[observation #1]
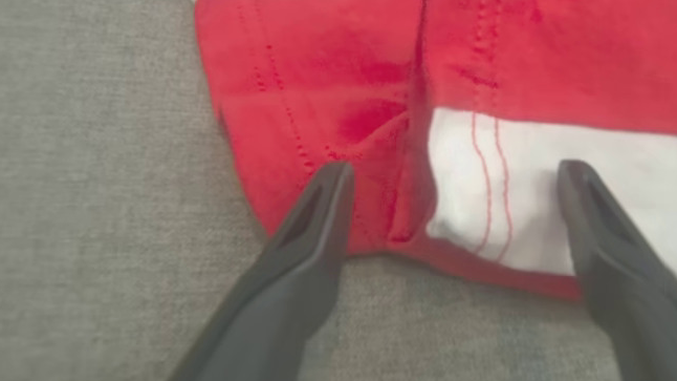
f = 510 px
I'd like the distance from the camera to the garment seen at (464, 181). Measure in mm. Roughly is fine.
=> 96
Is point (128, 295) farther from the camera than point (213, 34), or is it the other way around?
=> point (213, 34)
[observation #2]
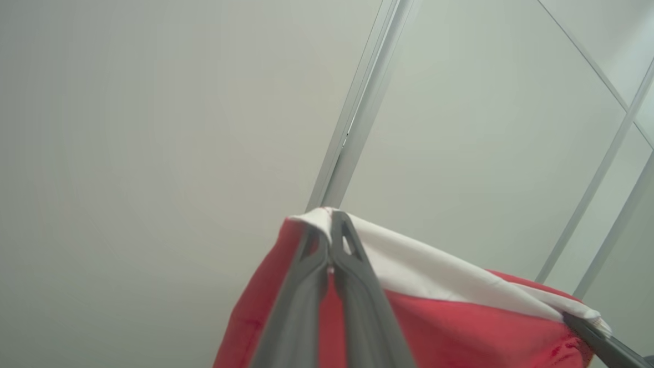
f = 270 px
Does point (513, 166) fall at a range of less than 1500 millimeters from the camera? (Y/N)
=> Y.
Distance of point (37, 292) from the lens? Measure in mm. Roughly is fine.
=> 391
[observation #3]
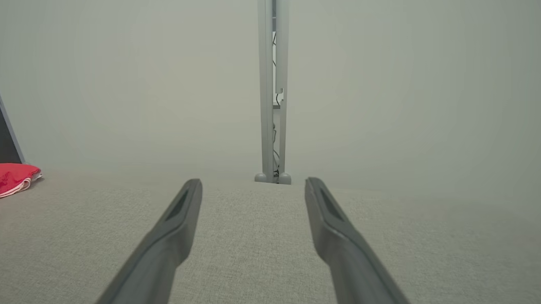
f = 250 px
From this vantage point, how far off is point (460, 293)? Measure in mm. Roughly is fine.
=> 249
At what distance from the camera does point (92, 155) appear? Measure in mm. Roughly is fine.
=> 850
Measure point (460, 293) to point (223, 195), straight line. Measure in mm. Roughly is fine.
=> 322
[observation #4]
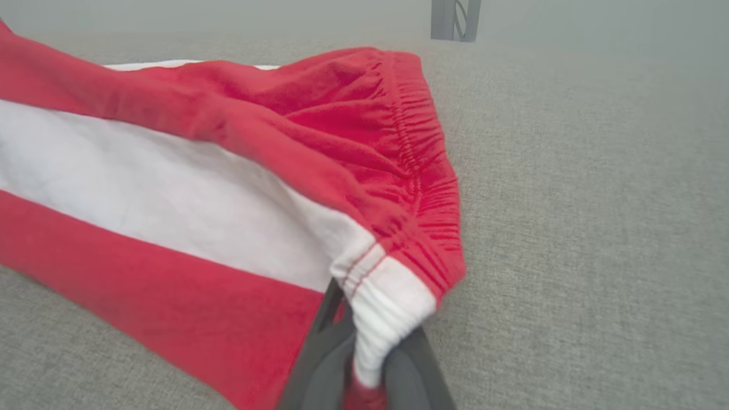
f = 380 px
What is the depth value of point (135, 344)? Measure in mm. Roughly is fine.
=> 125
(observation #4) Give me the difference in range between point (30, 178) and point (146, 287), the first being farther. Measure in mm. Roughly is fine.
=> 26
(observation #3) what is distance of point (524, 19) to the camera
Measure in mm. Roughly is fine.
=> 592
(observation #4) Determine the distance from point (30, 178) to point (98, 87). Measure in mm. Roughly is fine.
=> 48
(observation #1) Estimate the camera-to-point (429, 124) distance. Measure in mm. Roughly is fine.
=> 101
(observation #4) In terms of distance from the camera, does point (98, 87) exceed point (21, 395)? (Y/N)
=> Y.
